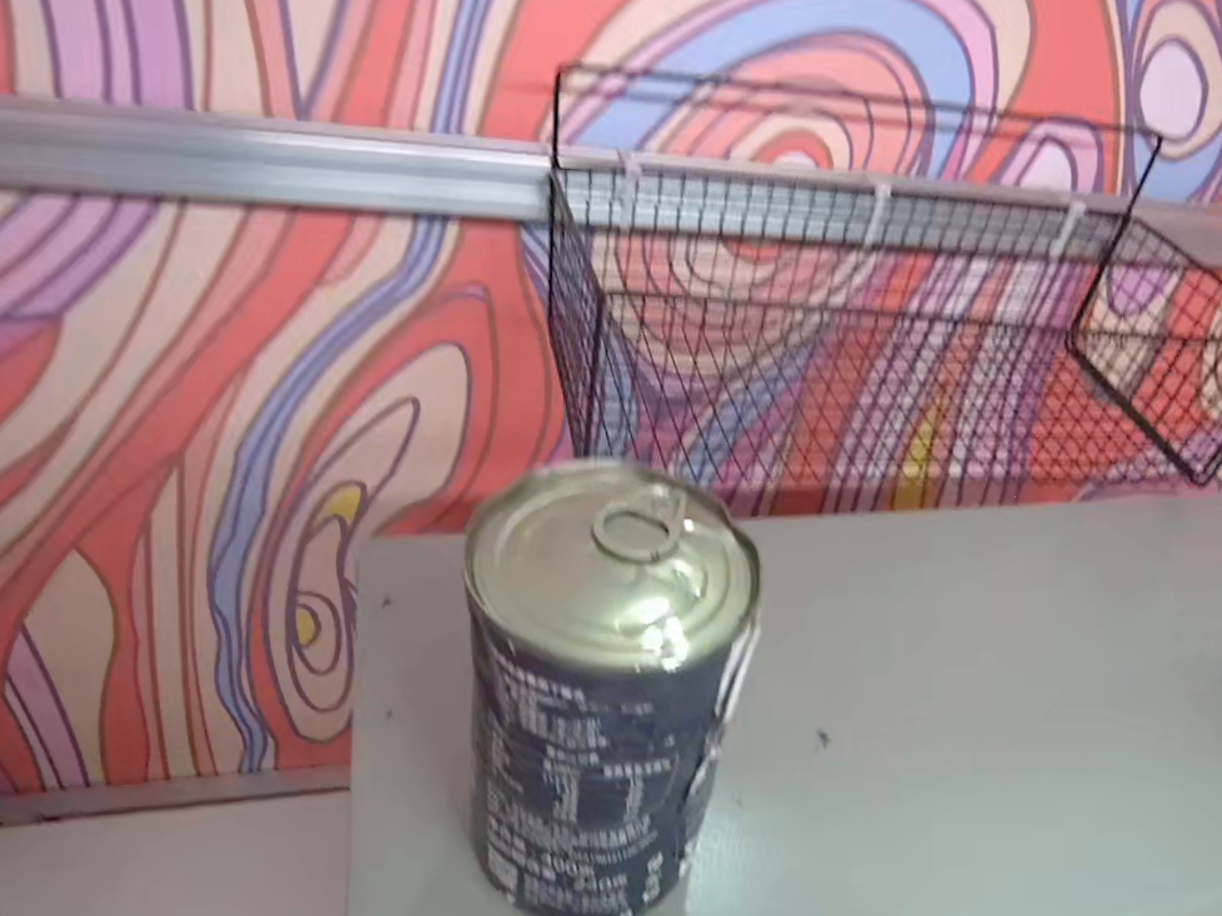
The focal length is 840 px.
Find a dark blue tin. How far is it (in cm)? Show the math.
Pixel: (592, 739)
Edges: (471, 698), (739, 690)
Size in pixels = √((739 − 471)² + (698 − 690)²) = 268 px
Physical size ≈ 6.6 cm
Depth = focal length × physical size ÷ size in pixels = 840 × 6.6 ÷ 268 = 20.7 cm
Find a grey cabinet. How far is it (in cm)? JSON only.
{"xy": [1086, 739], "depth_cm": 33.5}
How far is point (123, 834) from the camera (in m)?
0.63
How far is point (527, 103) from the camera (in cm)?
46.3
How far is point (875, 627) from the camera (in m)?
0.37
